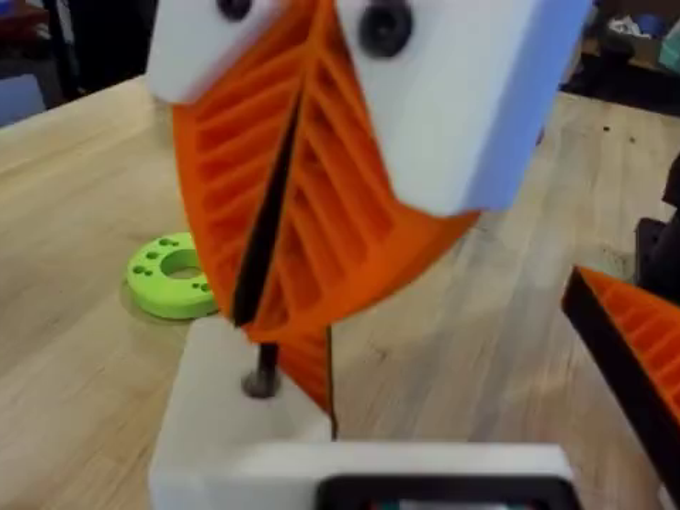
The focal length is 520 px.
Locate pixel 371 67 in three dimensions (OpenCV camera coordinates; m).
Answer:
(0.006, -0.037, 0.103)

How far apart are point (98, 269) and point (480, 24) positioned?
401 millimetres

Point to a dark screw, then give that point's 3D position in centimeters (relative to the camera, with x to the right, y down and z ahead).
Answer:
[262,381], at (-1.6, 2.7, 10.9)

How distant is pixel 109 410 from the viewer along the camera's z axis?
31.9 cm

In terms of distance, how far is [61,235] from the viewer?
1.482 ft

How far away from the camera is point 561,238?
52.6cm

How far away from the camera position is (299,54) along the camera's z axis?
4.87 inches

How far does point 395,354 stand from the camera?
37.9 cm

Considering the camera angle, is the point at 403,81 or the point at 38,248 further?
the point at 38,248

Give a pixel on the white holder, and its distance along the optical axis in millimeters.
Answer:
[225,427], 110 millimeters

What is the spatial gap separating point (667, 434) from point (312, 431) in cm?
9.9

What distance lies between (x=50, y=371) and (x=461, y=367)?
0.283 meters

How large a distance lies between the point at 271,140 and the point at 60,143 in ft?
1.819

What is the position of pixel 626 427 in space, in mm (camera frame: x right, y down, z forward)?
(191, 115, 347)

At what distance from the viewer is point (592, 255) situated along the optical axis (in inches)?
19.91

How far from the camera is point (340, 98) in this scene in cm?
11.9

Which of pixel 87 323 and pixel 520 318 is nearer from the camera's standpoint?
pixel 87 323

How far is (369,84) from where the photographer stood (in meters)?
0.096

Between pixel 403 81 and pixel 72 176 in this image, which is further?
pixel 72 176
